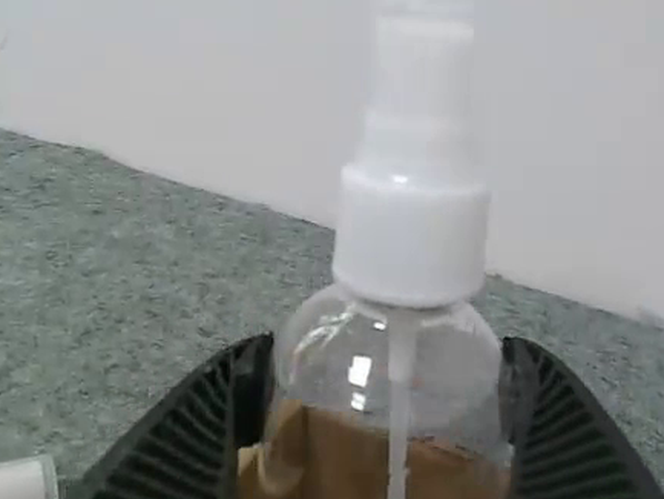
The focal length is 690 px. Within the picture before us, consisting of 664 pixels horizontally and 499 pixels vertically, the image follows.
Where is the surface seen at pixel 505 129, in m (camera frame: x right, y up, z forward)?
(0.078, 0.054, 0.303)

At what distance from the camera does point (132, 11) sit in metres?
0.359

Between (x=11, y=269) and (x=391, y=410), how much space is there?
0.241m

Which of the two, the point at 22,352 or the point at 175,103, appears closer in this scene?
the point at 22,352

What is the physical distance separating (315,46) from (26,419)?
19.6 centimetres

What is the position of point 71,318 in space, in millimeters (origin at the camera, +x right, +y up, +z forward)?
(-100, -26, 279)

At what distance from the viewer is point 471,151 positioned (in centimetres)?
31.3

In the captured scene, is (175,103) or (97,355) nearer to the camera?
(97,355)

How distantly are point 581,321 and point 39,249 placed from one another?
244 millimetres

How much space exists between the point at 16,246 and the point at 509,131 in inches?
8.86

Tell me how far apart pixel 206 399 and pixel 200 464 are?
1.4cm

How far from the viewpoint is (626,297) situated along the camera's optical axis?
311mm

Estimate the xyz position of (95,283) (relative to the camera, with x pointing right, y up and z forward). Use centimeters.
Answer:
(-9.8, -1.4, 30.2)

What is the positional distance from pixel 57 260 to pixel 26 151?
0.118 metres

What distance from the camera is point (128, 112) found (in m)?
0.386

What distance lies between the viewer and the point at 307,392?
11.6 centimetres

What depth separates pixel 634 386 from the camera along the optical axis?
271 millimetres

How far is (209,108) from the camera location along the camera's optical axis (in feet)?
1.191

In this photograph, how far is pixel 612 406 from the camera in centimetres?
26.0

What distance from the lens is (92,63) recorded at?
38.3cm
